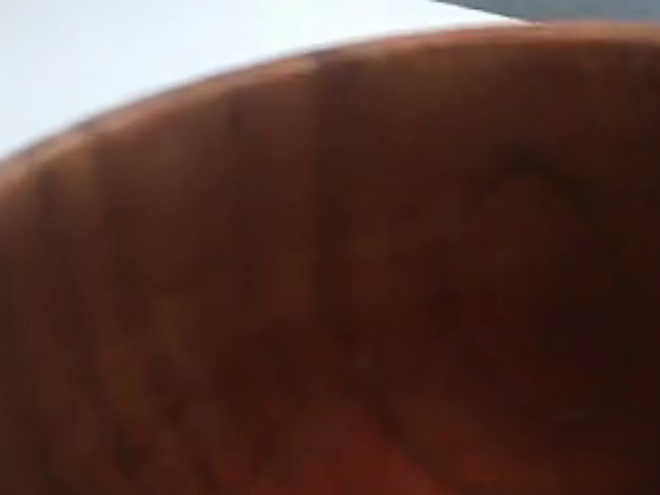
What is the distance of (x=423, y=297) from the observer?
111mm

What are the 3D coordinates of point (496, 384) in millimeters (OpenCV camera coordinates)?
(16, 13, 114)

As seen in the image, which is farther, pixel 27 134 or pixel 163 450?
pixel 27 134

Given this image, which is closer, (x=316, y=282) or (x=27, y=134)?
(x=316, y=282)

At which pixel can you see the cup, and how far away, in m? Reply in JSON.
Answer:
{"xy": [411, 394], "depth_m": 0.114}

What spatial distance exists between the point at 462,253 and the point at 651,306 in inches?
0.70

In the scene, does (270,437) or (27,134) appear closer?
(270,437)

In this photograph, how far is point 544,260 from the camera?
0.108m

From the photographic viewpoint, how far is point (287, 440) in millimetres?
112

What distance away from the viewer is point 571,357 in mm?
111

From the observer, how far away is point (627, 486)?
11.1 cm

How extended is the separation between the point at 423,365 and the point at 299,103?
0.028 metres

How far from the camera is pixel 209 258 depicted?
4.13 inches

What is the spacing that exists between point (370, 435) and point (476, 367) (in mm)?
12

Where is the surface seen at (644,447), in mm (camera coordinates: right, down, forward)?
(30, 19, 110)

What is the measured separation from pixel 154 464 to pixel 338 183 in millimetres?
29

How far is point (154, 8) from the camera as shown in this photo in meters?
0.583

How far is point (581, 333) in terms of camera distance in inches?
4.32
